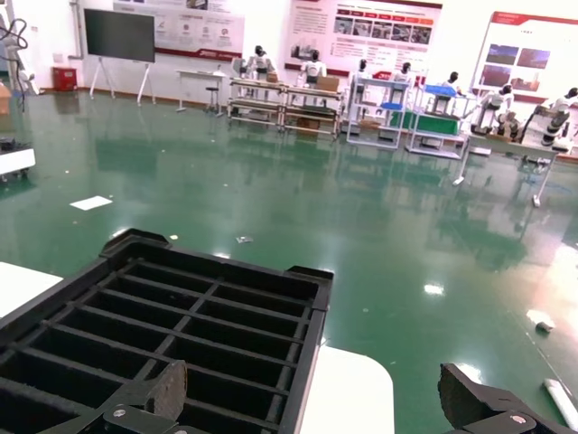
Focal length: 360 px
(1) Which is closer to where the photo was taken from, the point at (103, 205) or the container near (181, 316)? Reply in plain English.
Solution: It's the container near (181, 316).
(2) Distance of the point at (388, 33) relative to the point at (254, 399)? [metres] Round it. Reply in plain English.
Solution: The distance is about 7.1 meters.
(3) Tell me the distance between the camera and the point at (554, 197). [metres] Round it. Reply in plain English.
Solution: 4.7 meters from the camera.
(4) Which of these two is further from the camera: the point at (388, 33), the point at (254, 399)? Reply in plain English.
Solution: It's the point at (388, 33).
